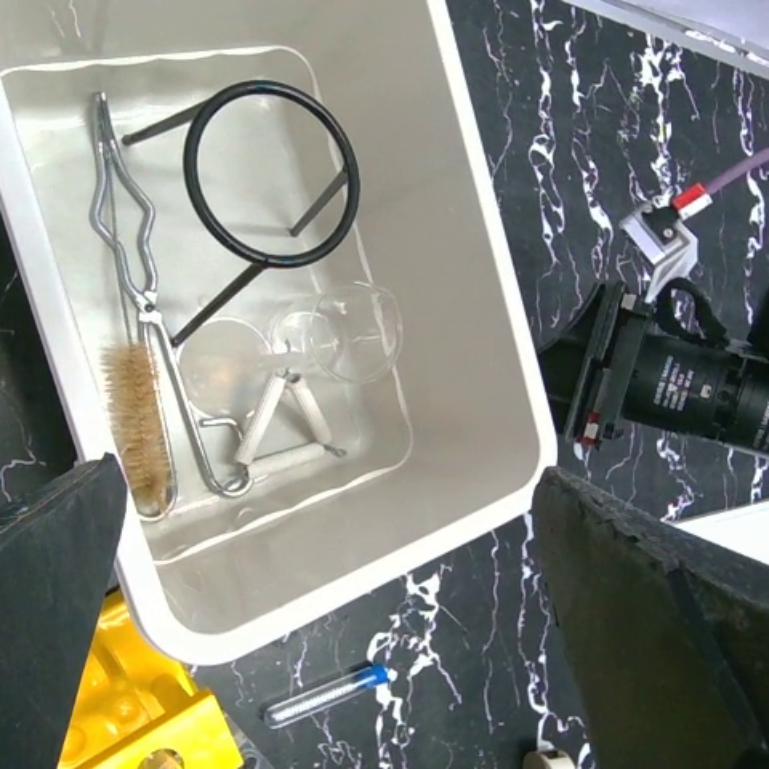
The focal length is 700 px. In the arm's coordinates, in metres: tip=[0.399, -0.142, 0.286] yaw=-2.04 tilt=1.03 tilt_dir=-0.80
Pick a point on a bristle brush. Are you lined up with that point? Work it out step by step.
Bristle brush: at (136, 417)
Spot straight below the gripper: (99, 450)
Error right in the picture ≈ 0.017 m
Error up in the picture ≈ 0.019 m
Picture right, in the arm's axes = (cos(yaw), sin(yaw)) = (cos(-2.04), sin(-2.04)) = (-0.452, -0.892)
Picture up, in the arm's axes = (-sin(yaw), cos(yaw)) = (0.892, -0.452)
Move = error right · picture right + error up · picture up = 0.017 · (-0.452, -0.892) + 0.019 · (0.892, -0.452) = (0.009, -0.024) m
Target = tip + move = (0.399, -0.142) + (0.009, -0.024) = (0.408, -0.166) m
Length of the move = √(0.009² + (-0.024)²) = 0.026 m
Lined up (within 0.02 m)? 0.026 ≥ 0.02, so no
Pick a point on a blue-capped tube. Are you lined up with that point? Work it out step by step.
Blue-capped tube: at (327, 694)
Spot straight below the gripper: (99, 450)
Error right in the picture ≈ 0.144 m
Error up in the picture ≈ -0.155 m
Picture right, in the arm's axes = (cos(yaw), sin(yaw)) = (cos(-2.04), sin(-2.04)) = (-0.452, -0.892)
Picture up, in the arm's axes = (-sin(yaw), cos(yaw)) = (0.892, -0.452)
Move = error right · picture right + error up · picture up = 0.144 · (-0.452, -0.892) + (-0.155) · (0.892, -0.452) = (-0.203, -0.058) m
Target = tip + move = (0.399, -0.142) + (-0.203, -0.058) = (0.196, -0.200) m
Length of the move = √((-0.203)² + (-0.058)²) = 0.211 m
Lined up (within 0.02 m)? 0.211 ≥ 0.02, so no
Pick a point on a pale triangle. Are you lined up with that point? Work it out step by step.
Pale triangle: at (284, 433)
Spot straight below the gripper: (99, 450)
Error right in the picture ≈ 0.110 m
Error up in the picture ≈ 0.011 m
Picture right, in the arm's axes = (cos(yaw), sin(yaw)) = (cos(-2.04), sin(-2.04)) = (-0.452, -0.892)
Picture up, in the arm's axes = (-sin(yaw), cos(yaw)) = (0.892, -0.452)
Move = error right · picture right + error up · picture up = 0.110 · (-0.452, -0.892) + 0.011 · (0.892, -0.452) = (-0.040, -0.103) m
Target = tip + move = (0.399, -0.142) + (-0.040, -0.103) = (0.359, -0.245) m
Length of the move = √((-0.040)² + (-0.103)²) = 0.110 m
Lined up (within 0.02 m)? 0.110 ≥ 0.02, so no
